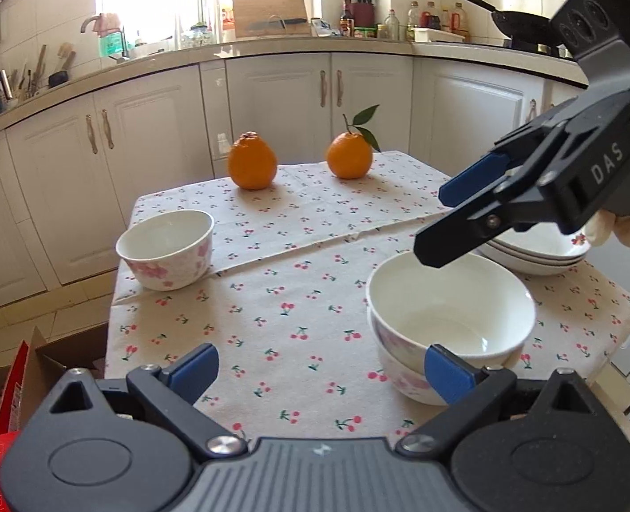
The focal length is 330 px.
The camera sees the spot at pixel (418, 298) at a depth of 9.4 in.
The spot at pixel (48, 256) is at a depth of 39.1 in.
Taking depth into account, the spot at pixel (233, 156) and the spot at pixel (418, 298) are 15.0 in apart.
Measured from the camera, the spot at pixel (233, 156) is 19.6 in away.
Seen from the camera, the spot at pixel (473, 85) lies at a depth of 36.6 in.
The spot at pixel (332, 66) lies at roughly 42.5 in from the camera.
